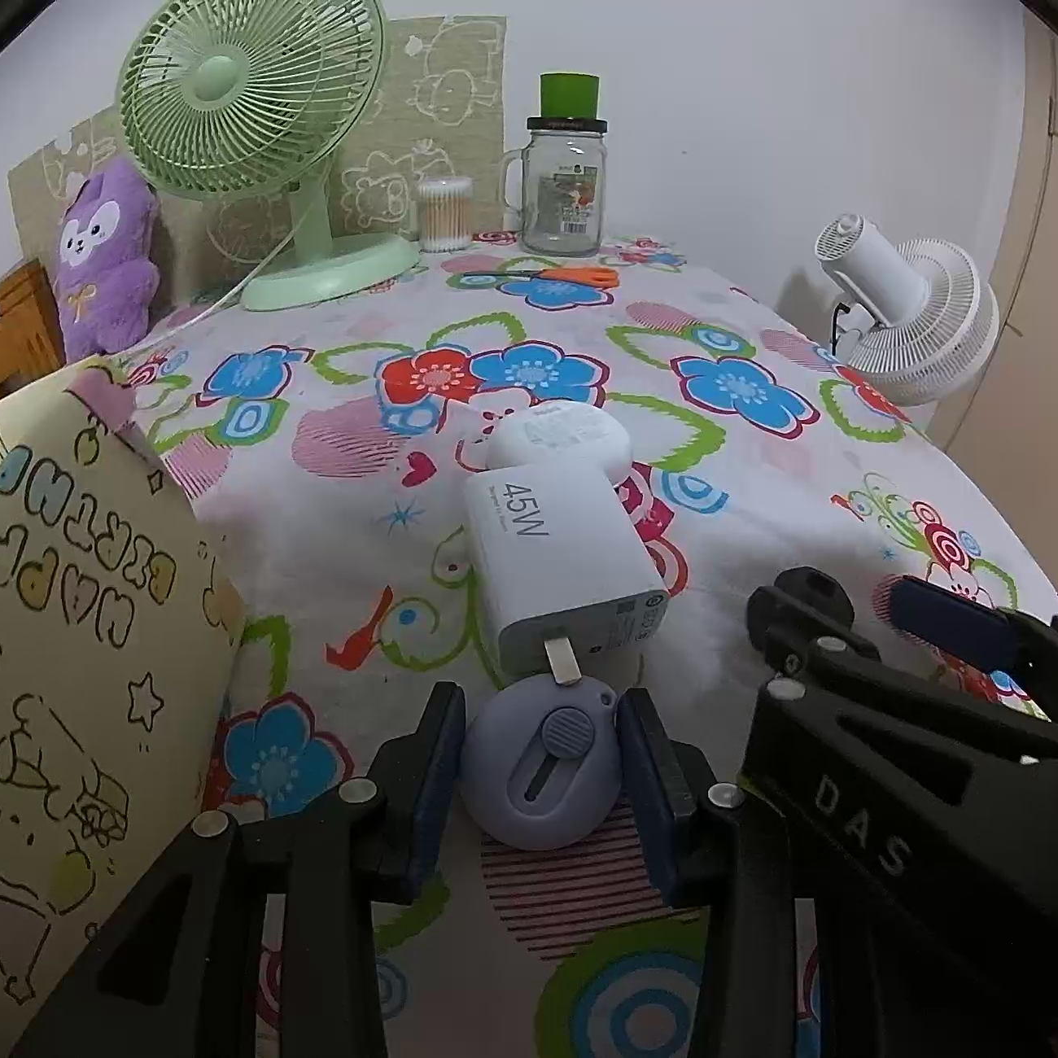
The real width of the white charger at (564, 567) is roughly 0.046 m.
Seen from the camera, the white charger at (564, 567) lies at a depth of 0.129 m.
